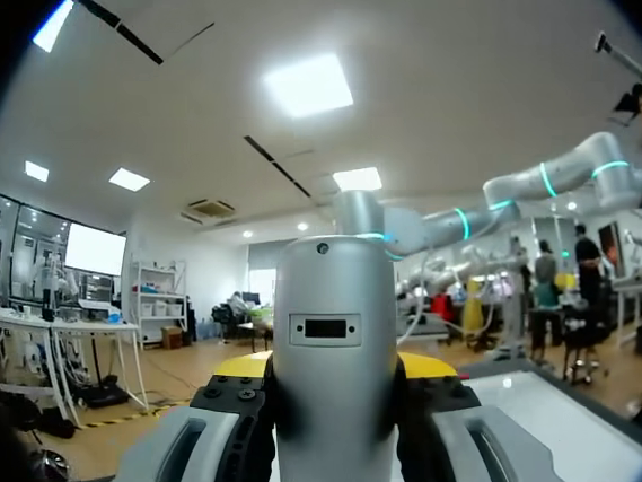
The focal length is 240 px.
The spot at pixel (342, 143) lies at roughly 2.6 metres from the camera.
The image puts the spot at pixel (281, 208) at a depth of 4.4 metres.
Out of the probe at (334, 368) and the spot at pixel (531, 237), closest to the camera is the probe at (334, 368).
As for the spot at pixel (172, 263) and the spot at pixel (513, 265), the farther away is the spot at pixel (172, 263).
The distance between the lens and the spot at pixel (388, 187) is 3.6 metres.
The actual distance between the probe at (334, 368) and the spot at pixel (253, 212) is close to 4.6 metres.
